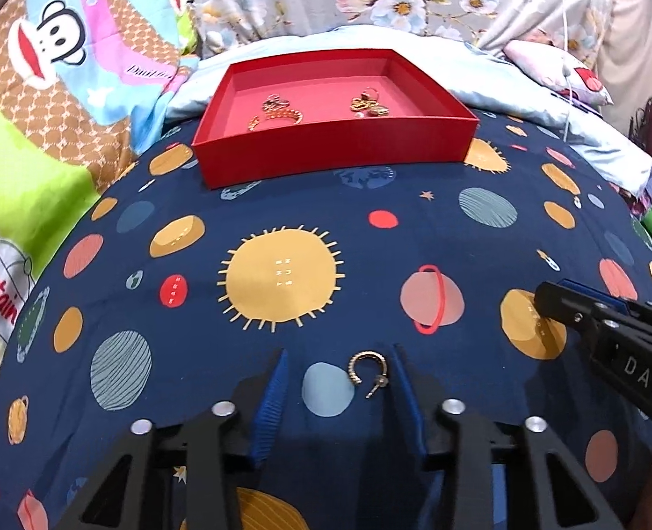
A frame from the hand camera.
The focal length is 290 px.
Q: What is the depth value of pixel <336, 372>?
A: 12.0 cm
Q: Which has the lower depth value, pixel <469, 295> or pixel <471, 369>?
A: Pixel <471, 369>
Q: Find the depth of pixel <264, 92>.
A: 34.5 cm
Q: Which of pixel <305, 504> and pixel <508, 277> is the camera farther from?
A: Pixel <508, 277>
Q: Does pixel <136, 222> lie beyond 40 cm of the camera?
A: Nope
